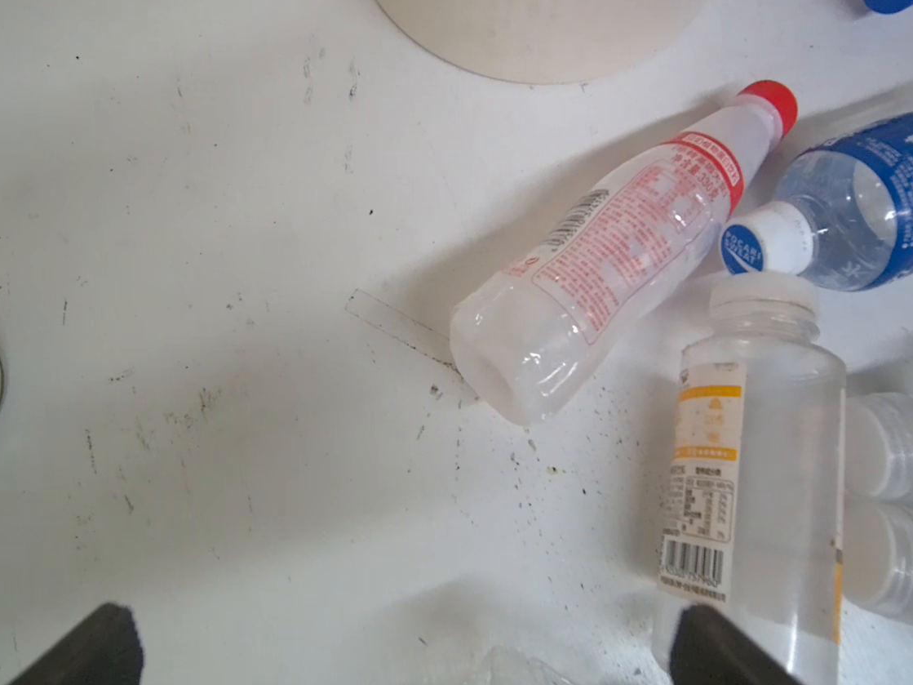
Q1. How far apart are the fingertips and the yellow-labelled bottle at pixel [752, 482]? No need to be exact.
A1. approx 6 inches

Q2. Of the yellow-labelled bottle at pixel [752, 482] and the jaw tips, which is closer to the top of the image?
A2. the yellow-labelled bottle at pixel [752, 482]

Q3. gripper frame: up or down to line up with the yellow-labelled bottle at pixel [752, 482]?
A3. down

